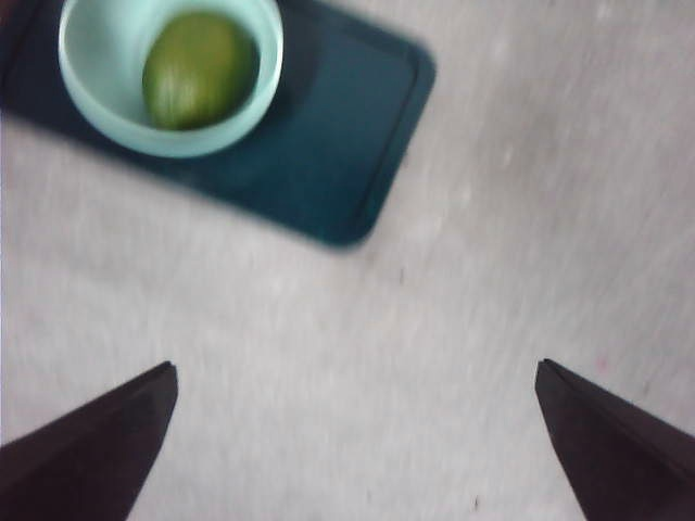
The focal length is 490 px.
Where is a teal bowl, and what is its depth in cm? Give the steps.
Pixel: (106, 37)
Opposite edges: (63, 78), (278, 78)
Apparent size = 278 - 63 = 215 px
True size ≈ 11.7 cm
Distance = focal length · true size / apparent size = 490 · 11.7 / 215 = 26.7 cm
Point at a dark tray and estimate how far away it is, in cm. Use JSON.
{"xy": [315, 168], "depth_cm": 33.6}
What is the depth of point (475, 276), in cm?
35.0
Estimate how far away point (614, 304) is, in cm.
36.1
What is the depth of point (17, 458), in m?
0.078
